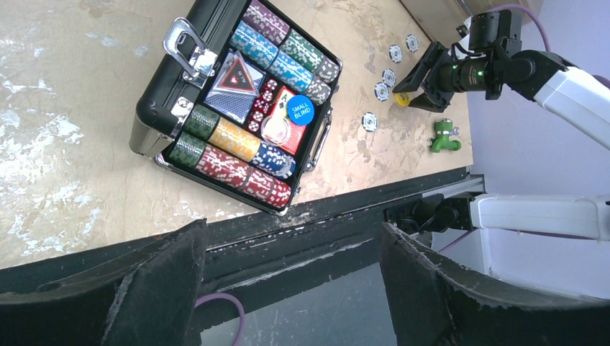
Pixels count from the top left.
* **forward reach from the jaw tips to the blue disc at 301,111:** 0.334 metres
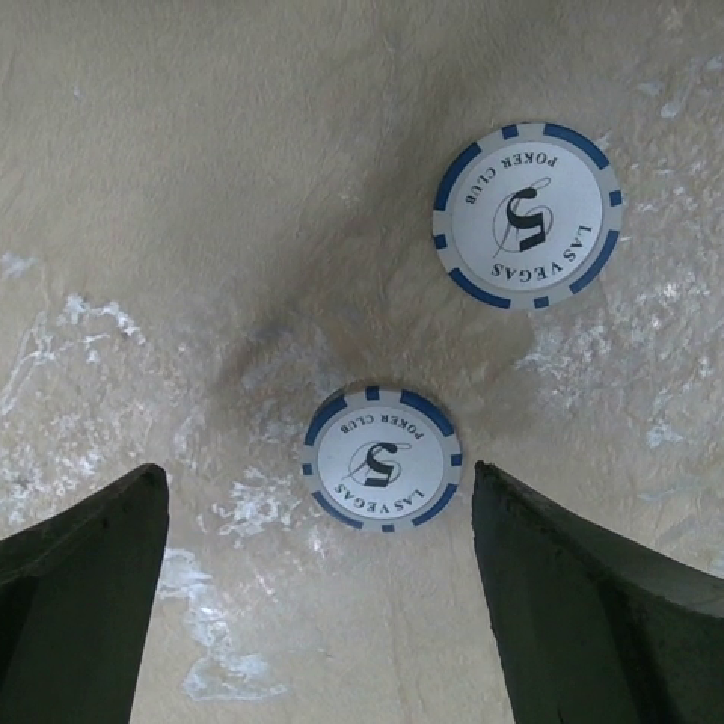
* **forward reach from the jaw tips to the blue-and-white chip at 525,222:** 0.037 metres
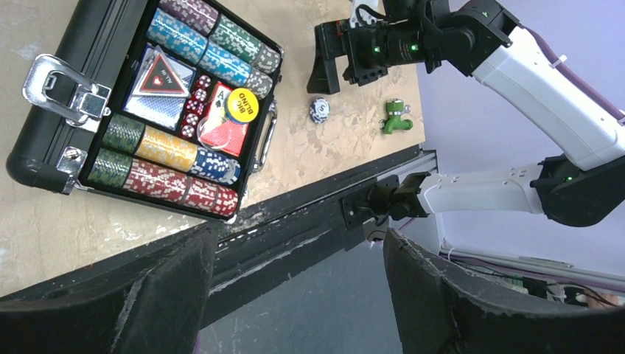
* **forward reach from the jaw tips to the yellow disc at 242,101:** 0.317 metres
